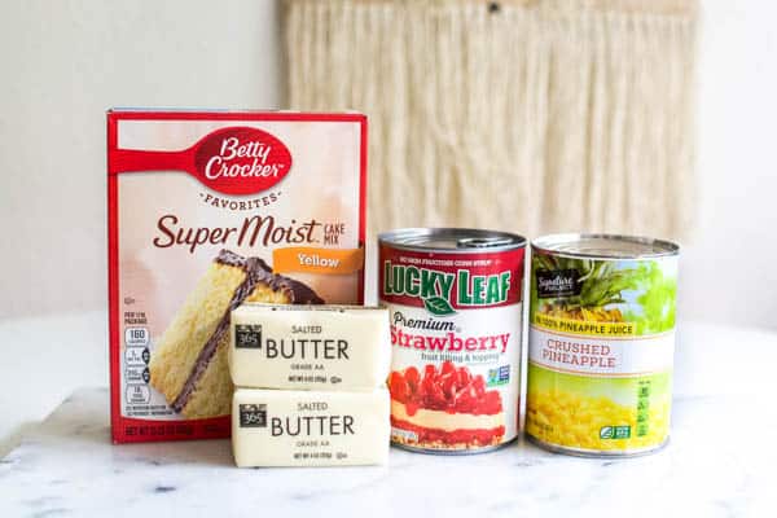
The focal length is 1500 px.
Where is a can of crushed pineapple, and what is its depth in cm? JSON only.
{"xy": [601, 343], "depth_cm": 82.6}
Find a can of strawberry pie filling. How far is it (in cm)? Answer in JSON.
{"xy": [453, 337], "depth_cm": 82.9}
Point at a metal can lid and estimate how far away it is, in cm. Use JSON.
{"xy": [451, 240], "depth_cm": 88.6}
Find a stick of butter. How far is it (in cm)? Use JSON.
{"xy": [310, 347], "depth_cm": 81.2}
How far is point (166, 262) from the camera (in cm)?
84.7
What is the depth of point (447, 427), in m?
0.840
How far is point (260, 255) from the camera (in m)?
0.856
